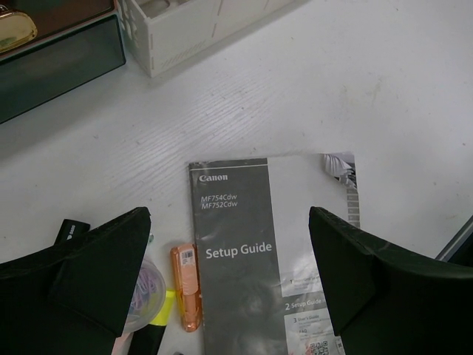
fingertips → the orange highlighter near (186,285) (meters)	0.163
